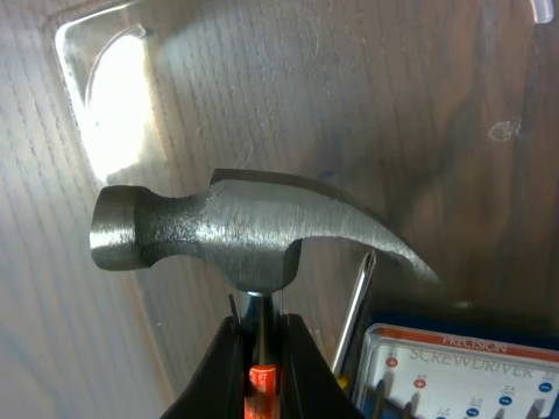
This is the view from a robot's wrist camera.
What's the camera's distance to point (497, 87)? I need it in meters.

0.116 meters

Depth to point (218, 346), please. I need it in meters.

0.076 meters

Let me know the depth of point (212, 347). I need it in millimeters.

77 millimeters

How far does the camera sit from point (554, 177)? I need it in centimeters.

12.2 centimeters

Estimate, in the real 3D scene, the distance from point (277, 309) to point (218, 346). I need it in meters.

0.016 meters

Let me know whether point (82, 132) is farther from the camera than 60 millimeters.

yes

